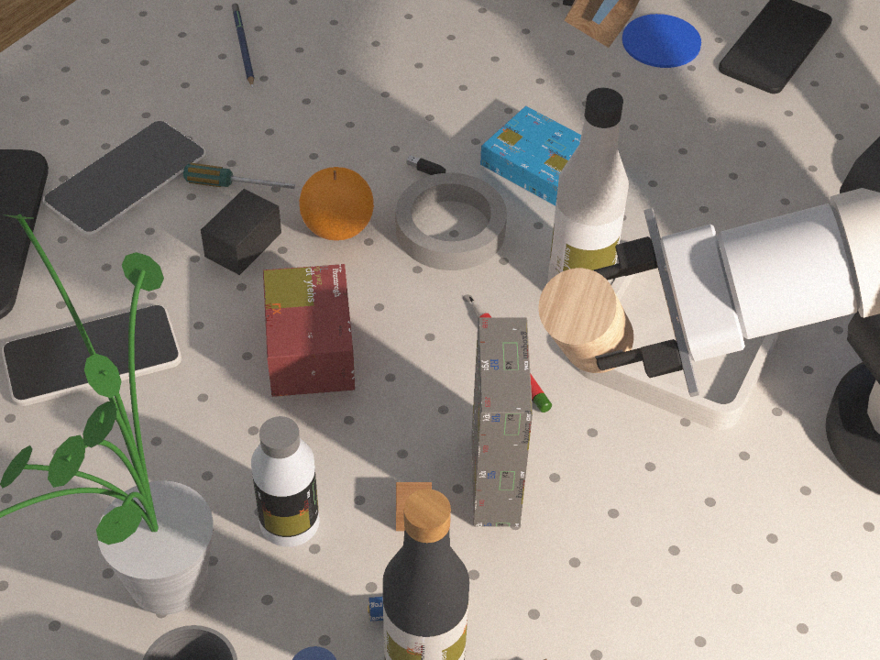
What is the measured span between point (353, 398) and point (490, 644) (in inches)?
10.33

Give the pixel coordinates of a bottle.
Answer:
[285,484]

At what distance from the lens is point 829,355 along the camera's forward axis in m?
1.323

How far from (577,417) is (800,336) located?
228 mm

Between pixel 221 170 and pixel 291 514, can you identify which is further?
pixel 221 170

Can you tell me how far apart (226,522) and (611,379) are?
0.354 m

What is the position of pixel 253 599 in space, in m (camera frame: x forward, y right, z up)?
(1.157, -0.147, -0.212)

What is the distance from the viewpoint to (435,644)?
102.3 cm

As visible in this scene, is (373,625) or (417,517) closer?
(417,517)

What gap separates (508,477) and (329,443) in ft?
0.600

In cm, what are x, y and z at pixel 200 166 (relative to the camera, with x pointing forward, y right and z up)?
(143.7, -23.4, 16.0)

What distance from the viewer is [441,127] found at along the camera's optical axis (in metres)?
1.504

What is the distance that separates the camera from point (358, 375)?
130.0 centimetres

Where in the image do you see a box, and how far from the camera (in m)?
(500,421), 1.089 m

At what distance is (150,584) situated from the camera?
108.9 centimetres

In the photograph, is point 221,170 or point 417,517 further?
point 221,170

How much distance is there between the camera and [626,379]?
1277 millimetres

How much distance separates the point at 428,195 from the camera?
1.423 m

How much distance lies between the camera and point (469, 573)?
1.175m
